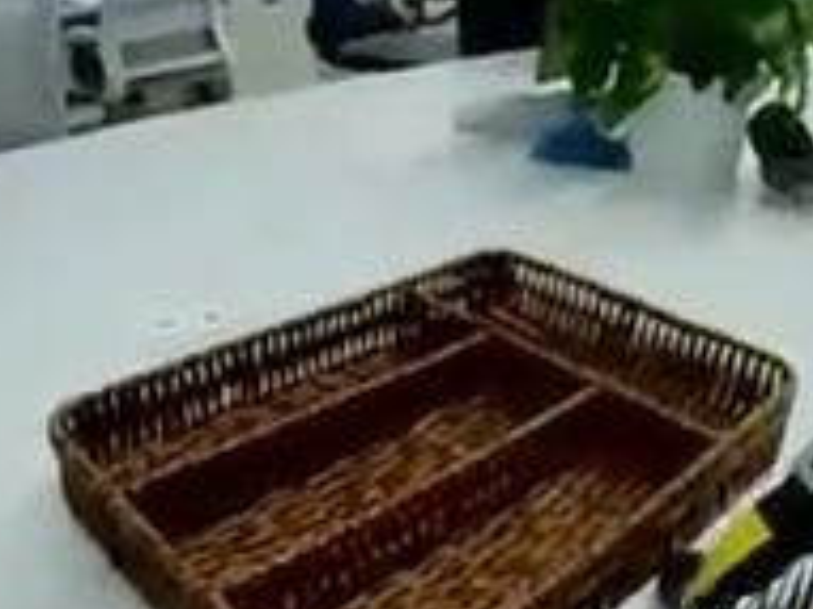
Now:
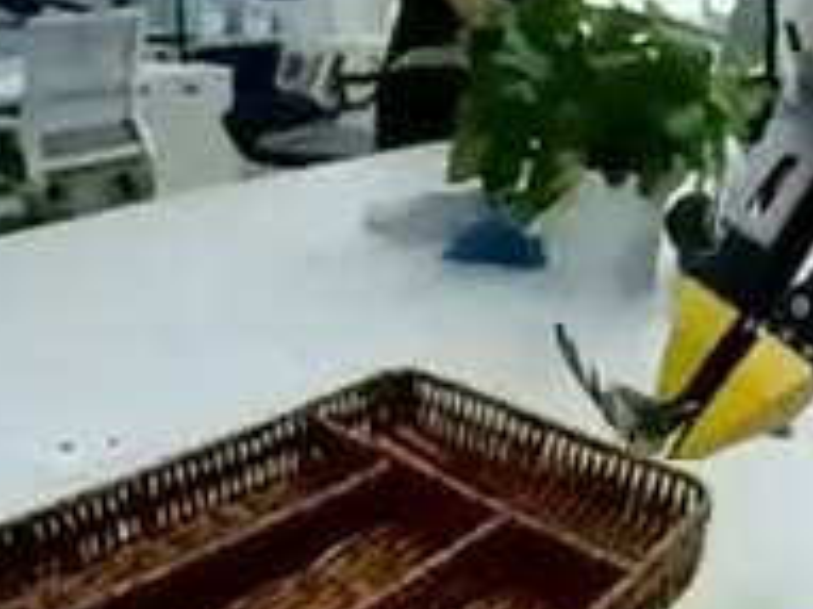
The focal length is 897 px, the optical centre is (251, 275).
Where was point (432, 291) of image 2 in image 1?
[520, 187]
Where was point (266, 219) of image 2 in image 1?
[354, 116]
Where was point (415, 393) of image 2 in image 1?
[508, 275]
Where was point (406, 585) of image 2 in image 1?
[503, 447]
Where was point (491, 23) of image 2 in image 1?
out of view
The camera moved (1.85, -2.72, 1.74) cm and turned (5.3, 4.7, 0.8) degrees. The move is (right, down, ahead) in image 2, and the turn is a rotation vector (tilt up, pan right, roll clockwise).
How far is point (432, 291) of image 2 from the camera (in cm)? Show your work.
Same point in image 1: (520, 187)
Lens distortion: too large to triangulate
Depth ≈ 93.1 cm
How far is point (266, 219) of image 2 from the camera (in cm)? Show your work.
Same point in image 1: (354, 116)
Lens distortion: small
With the camera's turn undone = (354, 116) rotated by (-5.3, -4.7, -0.8) degrees = (278, 200)
Disparity in y = 200 − 219 = -19 px
Pixels from centre = 200 − 275 = -75 px
Depth = (focal length × move down − pixels from centre × move ahead) / disparity = (897 × (-2.72) − (-75) × 1.74) / (-19) = (-2439.84 − (-130.5)) / (-19) = -2309.34 / (-19) = 121.5 cm
